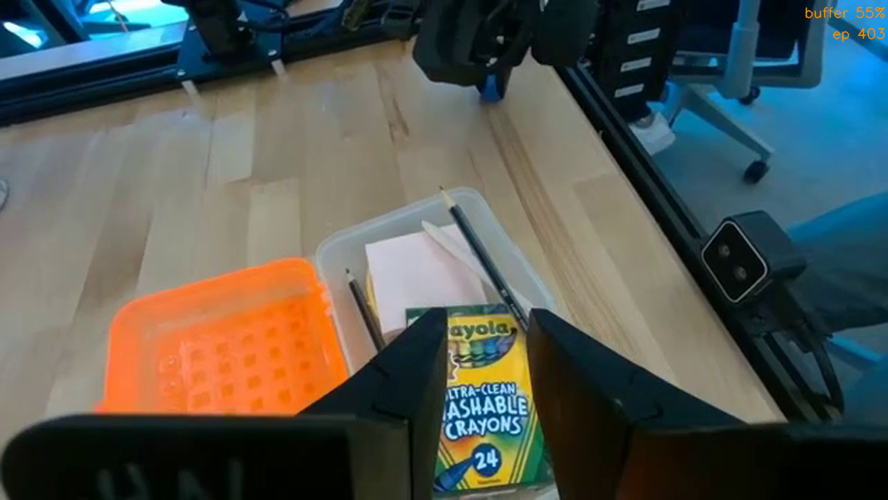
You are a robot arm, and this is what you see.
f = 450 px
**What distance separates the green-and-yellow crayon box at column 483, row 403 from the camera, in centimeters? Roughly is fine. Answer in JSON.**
{"value_cm": 25}

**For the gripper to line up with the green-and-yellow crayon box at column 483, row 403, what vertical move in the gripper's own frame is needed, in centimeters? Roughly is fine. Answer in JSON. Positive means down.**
{"down_cm": 11}

